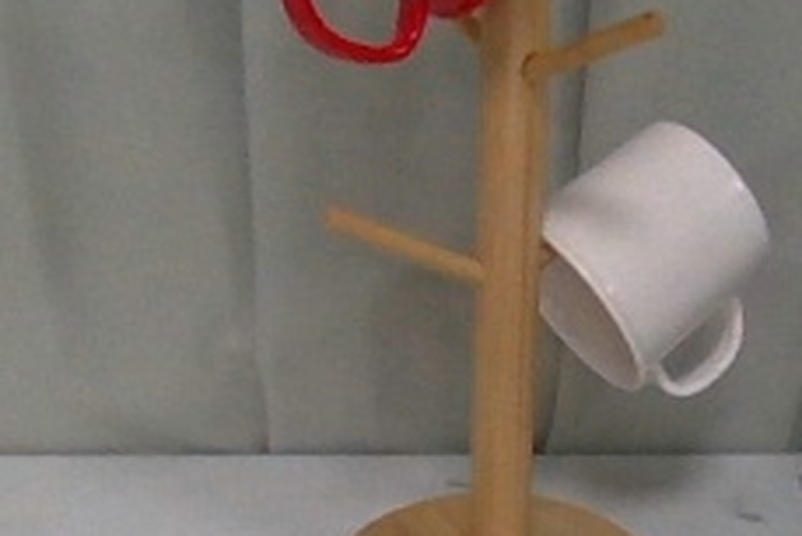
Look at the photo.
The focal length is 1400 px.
the cup at (656, 236) measured width (millimeters) = 81
